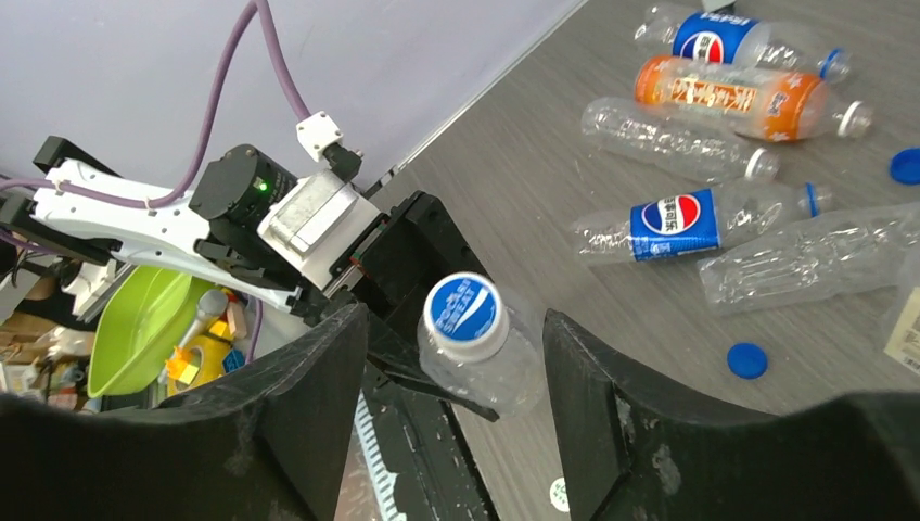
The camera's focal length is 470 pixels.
If a cord tied at the lens exactly reached the blue-and-white bottle cap at (x=464, y=315), would it be too short for the blue cap at (x=745, y=353)? -> yes
To focus on the blue cap at (x=745, y=353) instead of the blue-and-white bottle cap at (x=464, y=315), should a photographer set the lens farther or nearer? -> farther
Sweeping upward from the bottom border of the picture, would the blue cap at (x=745, y=353) be reached after the slim bottle at (x=775, y=105)? -> no
A hand sweeping in sideways from the left side of the frame would come level with which one first, the blue cap at (x=745, y=353) or the blue-and-white bottle cap at (x=464, y=315)? -> the blue-and-white bottle cap
From the viewpoint of someone standing in front of the camera but facing away from the lens, on which side, right or left, does the blue-and-white bottle cap at (x=464, y=315) sit relative to the blue cap at (x=745, y=353)? -> left
Rotating the picture 90 degrees counterclockwise, which would sit farther right, the blue cap at (x=745, y=353) or the slim bottle at (x=775, y=105)? -> the blue cap
